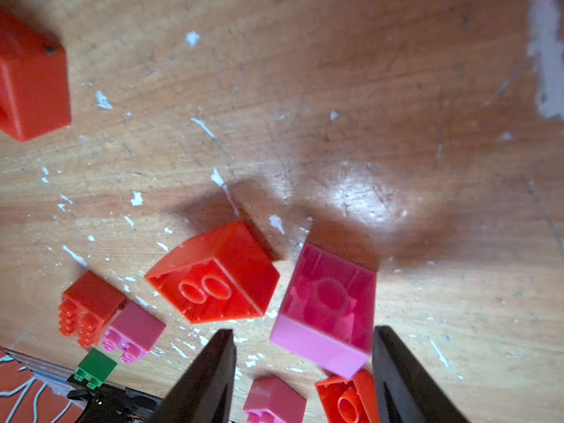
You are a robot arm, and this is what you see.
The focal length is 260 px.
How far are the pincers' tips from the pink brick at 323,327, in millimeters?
It's 17 millimeters.
